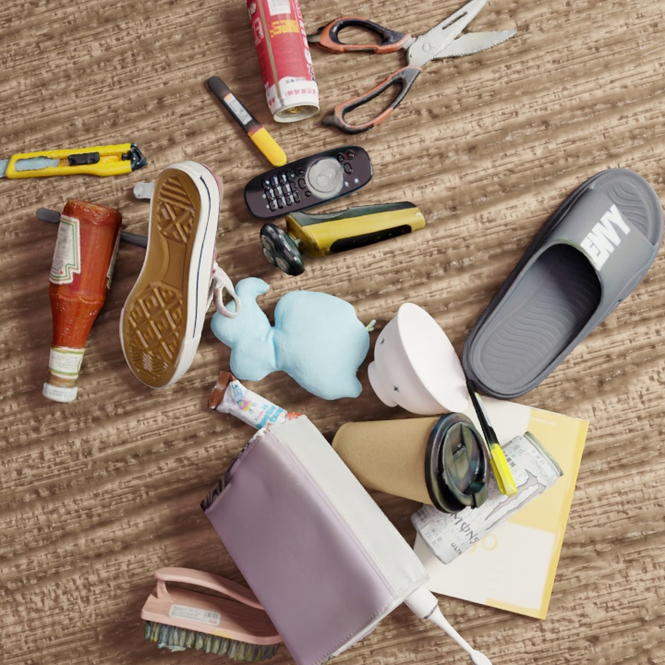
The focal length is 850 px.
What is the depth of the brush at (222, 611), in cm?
84.7
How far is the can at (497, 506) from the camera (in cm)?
82.6
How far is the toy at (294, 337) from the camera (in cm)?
86.2
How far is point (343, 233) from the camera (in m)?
0.832
